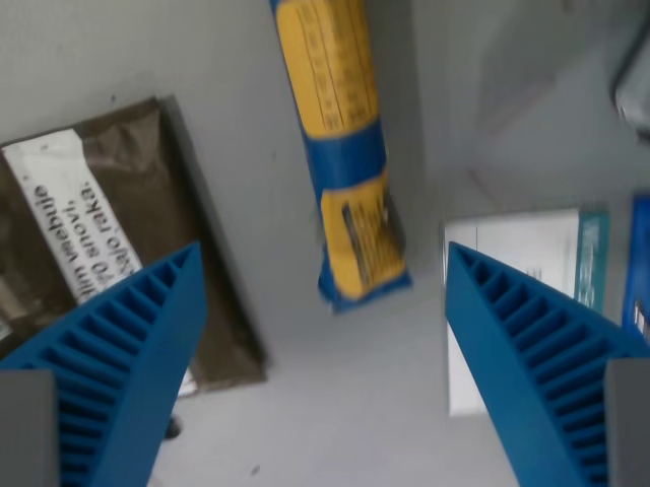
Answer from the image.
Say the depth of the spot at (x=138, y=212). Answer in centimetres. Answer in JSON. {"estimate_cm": 27.5}
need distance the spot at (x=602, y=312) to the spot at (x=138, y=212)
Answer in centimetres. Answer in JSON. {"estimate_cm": 22.2}
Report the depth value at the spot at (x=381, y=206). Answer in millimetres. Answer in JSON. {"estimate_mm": 249}
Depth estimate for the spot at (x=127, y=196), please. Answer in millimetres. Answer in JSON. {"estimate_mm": 273}
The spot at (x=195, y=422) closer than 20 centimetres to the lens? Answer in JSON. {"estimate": false}
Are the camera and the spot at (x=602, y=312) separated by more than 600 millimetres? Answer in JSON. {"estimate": false}
